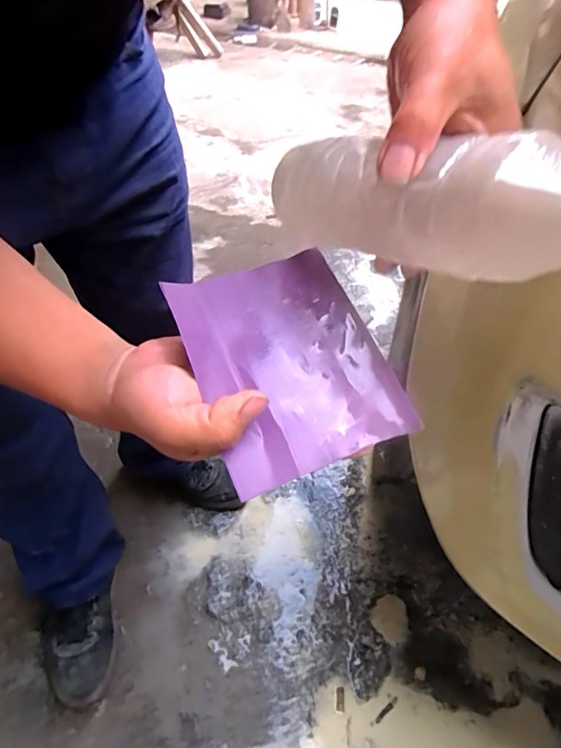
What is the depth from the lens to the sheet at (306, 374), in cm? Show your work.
Edges: (244, 270), (323, 468)
Actual span across the view ≈ 12.8 cm
Span in pixels = sqrt((323 - 244)^2 + (468 - 270)^2) = 213 px
Focal length ≈ 470 px
Depth = focal length * actual span / span in pixels = 470 * 12.8 / 213 = 28.2 cm
